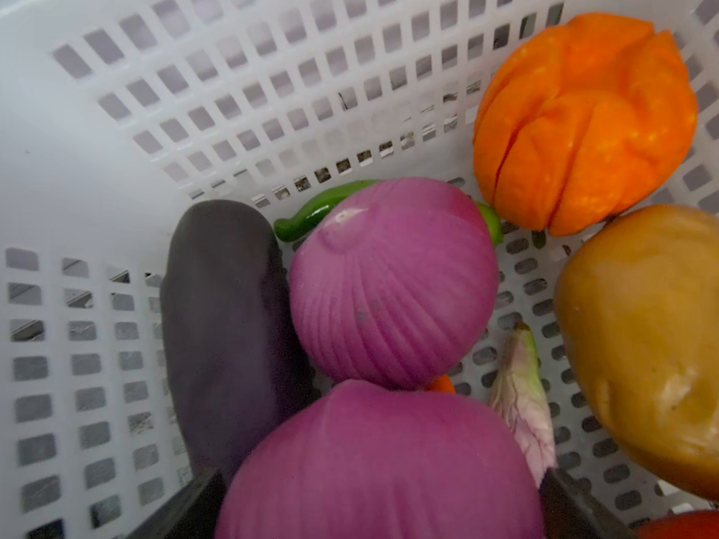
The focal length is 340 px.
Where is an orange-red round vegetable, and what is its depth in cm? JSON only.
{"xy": [586, 115], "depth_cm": 10.1}
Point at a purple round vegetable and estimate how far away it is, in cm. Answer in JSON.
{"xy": [394, 269], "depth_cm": 9.8}
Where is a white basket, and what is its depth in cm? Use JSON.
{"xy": [66, 119], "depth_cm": 10.8}
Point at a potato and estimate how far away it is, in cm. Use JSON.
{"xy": [688, 347], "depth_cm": 9.6}
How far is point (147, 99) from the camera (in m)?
0.113
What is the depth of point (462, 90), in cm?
14.1
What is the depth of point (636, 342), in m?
0.102
